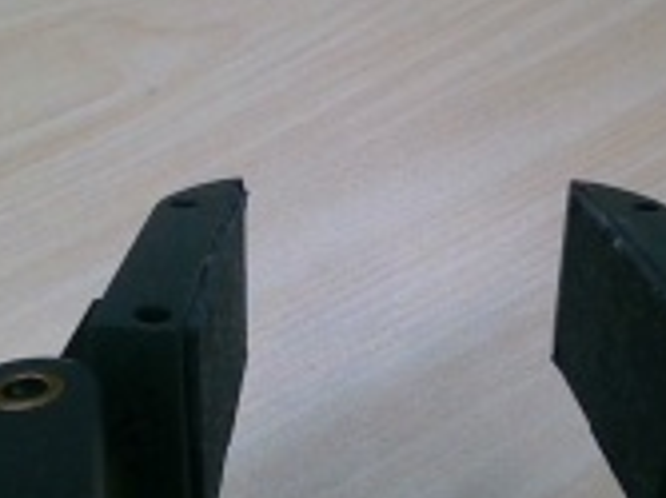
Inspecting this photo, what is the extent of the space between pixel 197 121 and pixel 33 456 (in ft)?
0.44

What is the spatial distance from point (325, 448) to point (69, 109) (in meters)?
0.10

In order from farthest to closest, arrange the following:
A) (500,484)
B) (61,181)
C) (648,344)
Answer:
(61,181) → (500,484) → (648,344)

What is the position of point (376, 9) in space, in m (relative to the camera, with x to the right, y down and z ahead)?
(0.011, -0.058, 0.210)

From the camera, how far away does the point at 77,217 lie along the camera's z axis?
179 millimetres

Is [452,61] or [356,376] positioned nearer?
[356,376]

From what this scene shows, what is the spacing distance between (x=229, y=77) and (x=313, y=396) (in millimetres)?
81

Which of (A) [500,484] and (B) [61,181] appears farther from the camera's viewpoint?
(B) [61,181]

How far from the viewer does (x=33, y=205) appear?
0.18 metres

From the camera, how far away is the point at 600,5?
20.9 cm

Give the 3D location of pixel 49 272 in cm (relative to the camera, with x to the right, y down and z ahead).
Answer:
(-5.6, 0.5, 17.2)

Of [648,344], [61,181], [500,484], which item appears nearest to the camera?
[648,344]

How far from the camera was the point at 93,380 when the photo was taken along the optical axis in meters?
0.07

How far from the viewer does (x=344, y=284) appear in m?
0.17

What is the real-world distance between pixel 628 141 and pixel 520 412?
0.226ft

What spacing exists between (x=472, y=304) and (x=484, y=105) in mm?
51

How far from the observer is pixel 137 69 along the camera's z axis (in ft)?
0.66

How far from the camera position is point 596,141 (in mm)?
186

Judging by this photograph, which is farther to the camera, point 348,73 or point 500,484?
point 348,73

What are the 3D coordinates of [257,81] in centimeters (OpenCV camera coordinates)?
(-1.7, -3.8, 19.8)

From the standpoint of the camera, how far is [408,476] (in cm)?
14.7

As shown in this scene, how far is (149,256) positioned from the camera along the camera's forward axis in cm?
8.8

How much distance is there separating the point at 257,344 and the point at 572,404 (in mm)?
58
